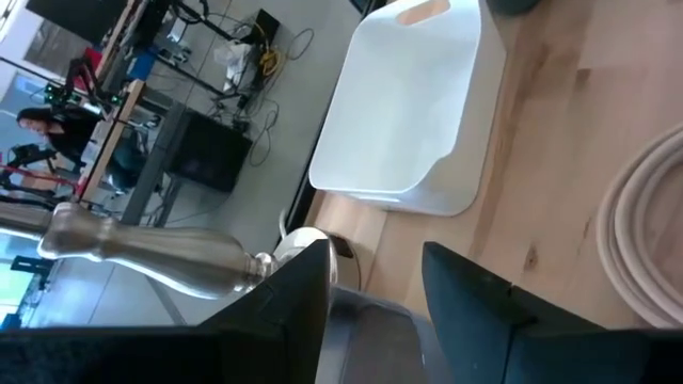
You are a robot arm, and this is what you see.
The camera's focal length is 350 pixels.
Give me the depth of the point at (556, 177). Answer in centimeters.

approx. 25.3 cm

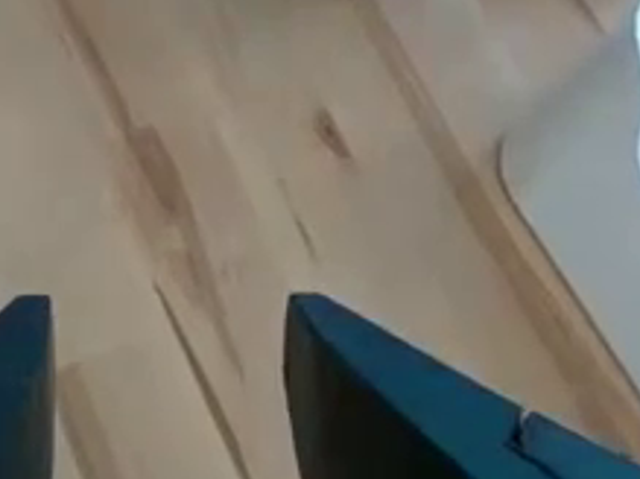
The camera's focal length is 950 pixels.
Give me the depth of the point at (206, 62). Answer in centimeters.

approx. 32.9 cm

